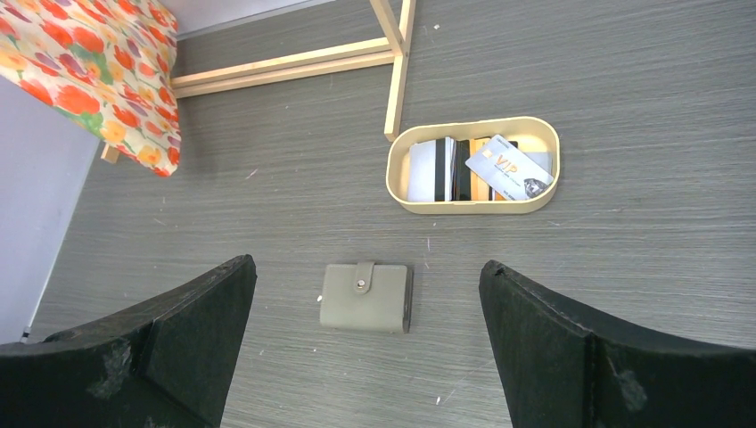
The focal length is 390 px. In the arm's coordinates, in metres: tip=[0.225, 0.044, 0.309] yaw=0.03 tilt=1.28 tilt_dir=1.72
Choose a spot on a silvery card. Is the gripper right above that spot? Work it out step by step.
Silvery card: at (507, 169)
Spot straight below the gripper: (475, 333)
Offset right in the image ≈ 0.055 m
Offset up in the image ≈ 0.174 m
Image right, in the arm's axes = (cos(yaw), sin(yaw)) = (cos(0.03), sin(0.03)) = (1.000, 0.030)
Image up, in the arm's axes = (-sin(yaw), cos(yaw)) = (-0.030, 1.000)
Move = offset right * image right + offset up * image up = 0.055 * (1.000, 0.030) + 0.174 * (-0.030, 1.000) = (0.050, 0.176) m
Target = tip + move = (0.225, 0.044) + (0.050, 0.176) = (0.275, 0.220) m
Length of the move = sqrt(0.050^2 + 0.176^2) = 0.183 m
Lined up (within 0.02 m)? 0.183 >= 0.02, so no
